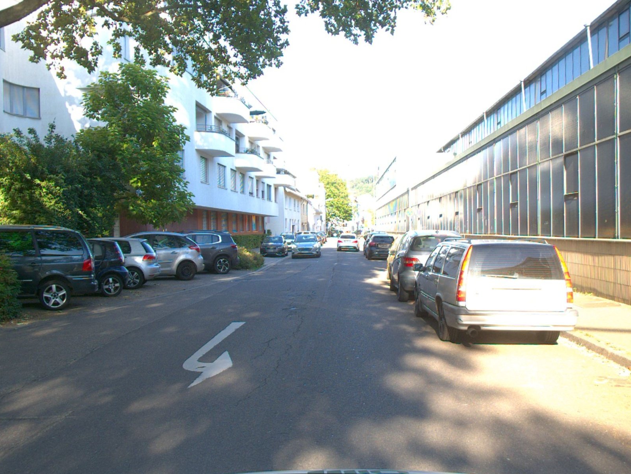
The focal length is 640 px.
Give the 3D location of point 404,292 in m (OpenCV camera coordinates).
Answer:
(2.01, 1.19, 14.34)

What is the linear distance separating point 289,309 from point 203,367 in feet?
17.9

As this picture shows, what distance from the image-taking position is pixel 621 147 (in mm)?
12236

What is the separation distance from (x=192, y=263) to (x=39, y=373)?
613 inches

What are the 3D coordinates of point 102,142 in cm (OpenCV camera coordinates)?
(-930, -391, 2789)

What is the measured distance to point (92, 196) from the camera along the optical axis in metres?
27.0

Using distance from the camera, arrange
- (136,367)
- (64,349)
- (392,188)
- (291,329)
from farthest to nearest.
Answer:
(392,188) → (291,329) → (64,349) → (136,367)

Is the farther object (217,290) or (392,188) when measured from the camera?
(392,188)

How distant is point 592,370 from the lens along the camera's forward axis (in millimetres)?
7058

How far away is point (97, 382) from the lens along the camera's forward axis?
22.1 feet

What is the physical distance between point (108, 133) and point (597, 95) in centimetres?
2106

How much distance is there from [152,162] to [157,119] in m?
2.28

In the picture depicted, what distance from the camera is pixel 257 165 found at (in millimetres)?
49876

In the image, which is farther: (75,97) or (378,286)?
(75,97)

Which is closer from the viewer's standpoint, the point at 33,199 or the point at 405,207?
the point at 33,199

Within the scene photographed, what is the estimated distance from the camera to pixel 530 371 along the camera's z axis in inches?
279

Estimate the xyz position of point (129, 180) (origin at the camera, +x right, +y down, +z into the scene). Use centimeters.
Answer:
(-841, -244, 2889)

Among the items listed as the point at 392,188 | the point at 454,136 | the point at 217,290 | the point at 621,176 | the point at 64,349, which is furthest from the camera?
the point at 392,188

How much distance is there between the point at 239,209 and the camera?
50195 millimetres

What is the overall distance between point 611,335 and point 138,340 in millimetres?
6604

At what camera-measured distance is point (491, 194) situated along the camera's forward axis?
76.6 ft

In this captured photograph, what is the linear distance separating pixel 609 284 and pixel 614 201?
5.22ft

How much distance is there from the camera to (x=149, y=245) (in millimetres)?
19559
